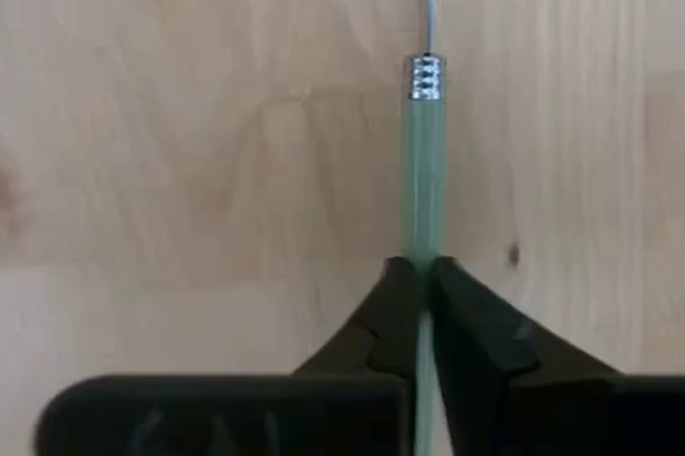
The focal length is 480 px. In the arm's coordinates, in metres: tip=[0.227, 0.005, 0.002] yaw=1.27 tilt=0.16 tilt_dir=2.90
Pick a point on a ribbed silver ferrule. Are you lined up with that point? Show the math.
Ribbed silver ferrule: at (425, 76)
Where the gripper would land: (419, 258)
Offset right in the image ≈ 0.001 m
Offset up in the image ≈ 0.044 m
Image right, in the arm's axes = (cos(yaw), sin(yaw)) = (cos(1.27), sin(1.27)) = (0.296, 0.955)
Image up, in the arm's axes = (-sin(yaw), cos(yaw)) = (-0.955, 0.296)
Move = offset right × image right + offset up × image up = 0.001 × (0.296, 0.955) + 0.044 × (-0.955, 0.296) = (-0.042, 0.014) m
Target = tip + move = (0.227, 0.005) + (-0.042, 0.014) = (0.185, 0.019) m
Length of the move = √((-0.042)² + 0.014²) = 0.044 m
Lined up (within 0.02 m)? 0.044 ≥ 0.02, so no
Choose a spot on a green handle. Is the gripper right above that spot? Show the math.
Green handle: at (419, 230)
Where the gripper would land: (419, 258)
Offset right in the image ≈ 0.000 m
Offset up in the image ≈ 0.007 m
Image right, in the arm's axes = (cos(yaw), sin(yaw)) = (cos(1.27), sin(1.27)) = (0.296, 0.955)
Image up, in the arm's axes = (-sin(yaw), cos(yaw)) = (-0.955, 0.296)
Move = offset right × image right + offset up × image up = 0.000 × (0.296, 0.955) + 0.007 × (-0.955, 0.296) = (-0.007, 0.002) m
Target = tip + move = (0.227, 0.005) + (-0.007, 0.002) = (0.220, 0.007) m
Length of the move = √((-0.007)² + 0.002²) = 0.007 m
Lined up (within 0.02 m)? 0.007 < 0.02, so yes
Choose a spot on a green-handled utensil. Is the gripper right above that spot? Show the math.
Green-handled utensil: at (419, 171)
Where the gripper would land: (419, 258)
Offset right in the image ≈ 0.000 m
Offset up in the image ≈ 0.022 m
Image right, in the arm's axes = (cos(yaw), sin(yaw)) = (cos(1.27), sin(1.27)) = (0.296, 0.955)
Image up, in the arm's axes = (-sin(yaw), cos(yaw)) = (-0.955, 0.296)
Move = offset right × image right + offset up × image up = 0.000 × (0.296, 0.955) + 0.022 × (-0.955, 0.296) = (-0.021, 0.007) m
Target = tip + move = (0.227, 0.005) + (-0.021, 0.007) = (0.206, 0.012) m
Length of the move = √((-0.021)² + 0.007²) = 0.022 m
Lined up (within 0.02 m)? 0.022 ≥ 0.02, so no
